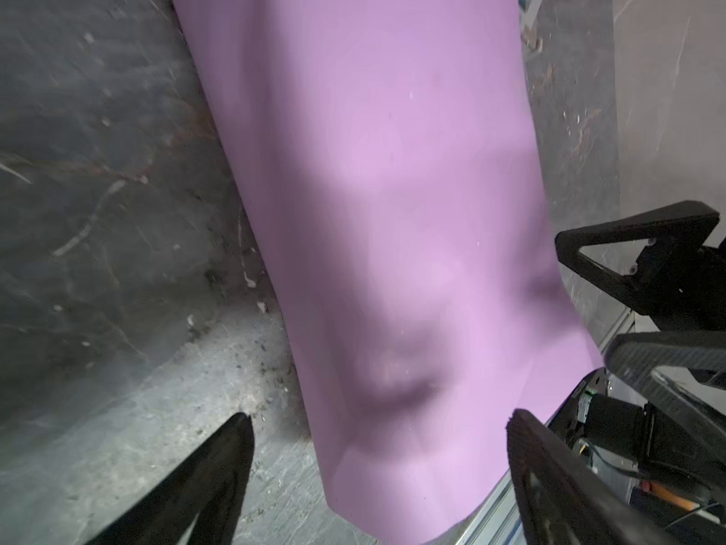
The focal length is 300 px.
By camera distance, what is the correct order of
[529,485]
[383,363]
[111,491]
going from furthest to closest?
[111,491], [383,363], [529,485]

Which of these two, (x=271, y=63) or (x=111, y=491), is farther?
(x=111, y=491)

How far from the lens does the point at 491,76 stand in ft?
0.387

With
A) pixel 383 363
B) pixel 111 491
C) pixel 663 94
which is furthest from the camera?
pixel 663 94

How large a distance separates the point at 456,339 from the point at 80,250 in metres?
0.141

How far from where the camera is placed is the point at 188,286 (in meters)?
0.138

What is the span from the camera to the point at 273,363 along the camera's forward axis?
16.1 cm

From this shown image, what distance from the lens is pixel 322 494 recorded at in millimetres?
182

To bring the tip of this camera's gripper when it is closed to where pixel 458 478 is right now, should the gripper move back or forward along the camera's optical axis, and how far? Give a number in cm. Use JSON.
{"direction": "forward", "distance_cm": 2.1}

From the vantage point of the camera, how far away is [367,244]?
3.70 inches

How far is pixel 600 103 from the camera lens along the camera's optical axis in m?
0.440

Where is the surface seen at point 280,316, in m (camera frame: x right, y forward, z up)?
(-0.042, 0.162, -0.021)

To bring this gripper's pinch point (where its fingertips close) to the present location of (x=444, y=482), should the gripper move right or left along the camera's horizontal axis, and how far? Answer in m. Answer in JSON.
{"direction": "right", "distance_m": 0.025}

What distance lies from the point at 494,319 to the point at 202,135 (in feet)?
0.478

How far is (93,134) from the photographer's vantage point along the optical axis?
0.384ft

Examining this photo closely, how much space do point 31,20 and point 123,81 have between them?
0.026 meters

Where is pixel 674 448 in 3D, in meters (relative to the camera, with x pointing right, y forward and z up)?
(0.330, 0.309, -0.174)

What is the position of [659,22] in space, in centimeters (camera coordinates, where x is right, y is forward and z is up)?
(49.1, 45.5, 38.5)

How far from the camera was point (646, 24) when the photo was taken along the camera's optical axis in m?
0.465

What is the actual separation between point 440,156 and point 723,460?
0.497 feet

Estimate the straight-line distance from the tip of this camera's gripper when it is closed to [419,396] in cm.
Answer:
2.0

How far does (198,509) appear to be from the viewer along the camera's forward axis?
7.2 centimetres

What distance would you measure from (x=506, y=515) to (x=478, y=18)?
38.7 cm

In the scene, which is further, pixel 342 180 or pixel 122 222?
pixel 122 222

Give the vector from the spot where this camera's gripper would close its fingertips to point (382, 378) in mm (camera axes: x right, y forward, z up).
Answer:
(2, 9, 13)

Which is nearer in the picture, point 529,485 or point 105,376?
point 529,485

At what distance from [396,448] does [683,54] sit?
72.1 centimetres
